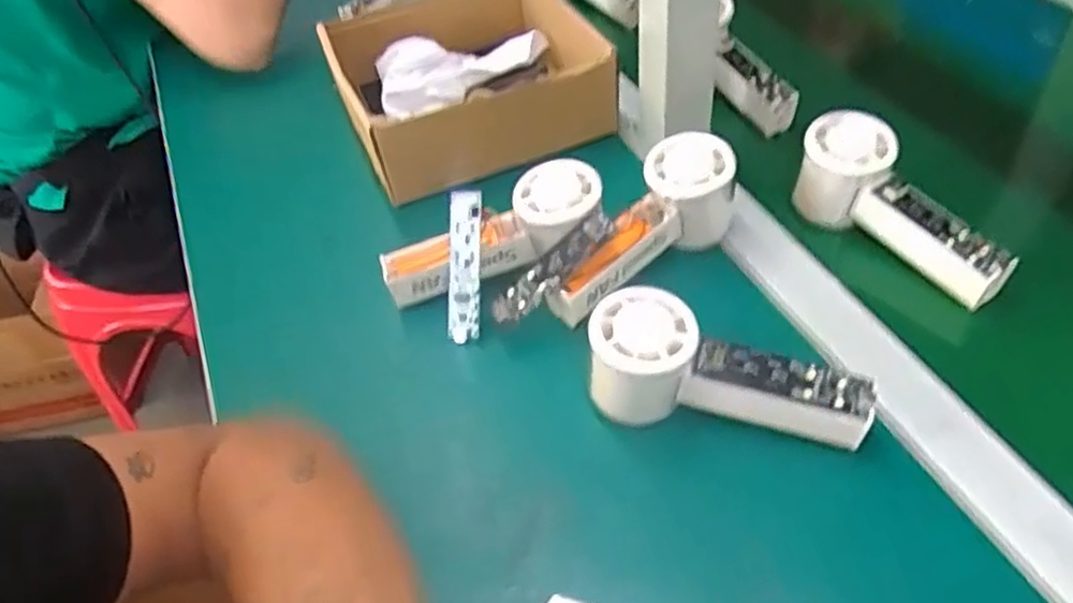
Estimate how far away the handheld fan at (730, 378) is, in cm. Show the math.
Edges: (589, 350), (873, 383)
True span ~ 15.5 cm
Span in pixels = sqrt((873 - 589)**2 + (383 - 350)**2) = 286 px
Focal length ~ 790 px
Distance from the camera = focal length * true span / span in pixels = 790 * 15.5 / 286 = 42.8 cm
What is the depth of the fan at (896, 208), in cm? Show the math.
Edges: (802, 146), (1018, 264)
True span ~ 15.9 cm
Span in pixels = sqrt((1018 - 802)**2 + (264 - 146)**2) = 246 px
Distance from the camera = focal length * true span / span in pixels = 790 * 15.9 / 246 = 51.1 cm
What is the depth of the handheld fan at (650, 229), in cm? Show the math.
Edges: (712, 133), (570, 328)
True span ~ 15.5 cm
Span in pixels = sqrt((712 - 570)**2 + (328 - 133)**2) = 241 px
Distance from the camera = focal length * true span / span in pixels = 790 * 15.5 / 241 = 50.8 cm
